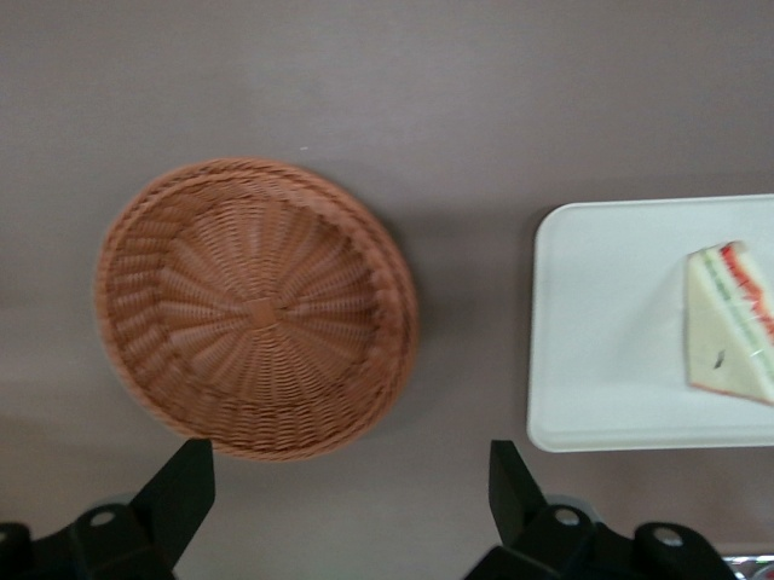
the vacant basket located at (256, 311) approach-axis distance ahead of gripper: 11.9 inches
